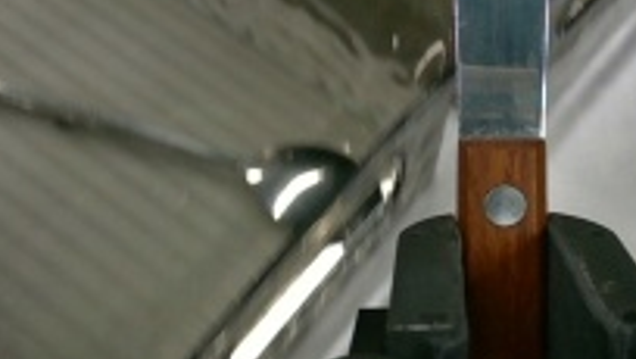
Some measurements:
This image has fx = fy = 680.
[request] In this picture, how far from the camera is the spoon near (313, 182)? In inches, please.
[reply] 10.4 inches
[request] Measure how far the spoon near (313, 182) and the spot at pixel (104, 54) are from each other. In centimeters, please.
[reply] 11.0 centimeters
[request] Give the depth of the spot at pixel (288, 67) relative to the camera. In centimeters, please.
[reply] 30.1 centimeters
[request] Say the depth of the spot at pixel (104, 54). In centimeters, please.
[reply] 30.8 centimeters
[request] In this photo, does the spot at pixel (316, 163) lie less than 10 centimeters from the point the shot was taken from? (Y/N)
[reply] N
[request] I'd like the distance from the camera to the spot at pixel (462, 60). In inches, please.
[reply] 3.5 inches
